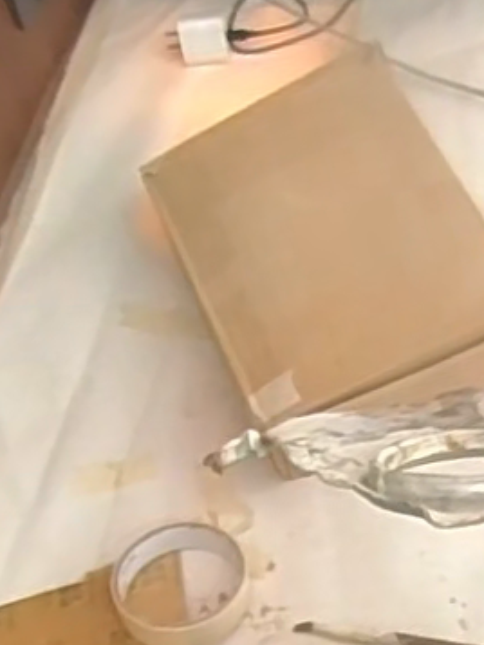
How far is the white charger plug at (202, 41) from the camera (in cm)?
96.5
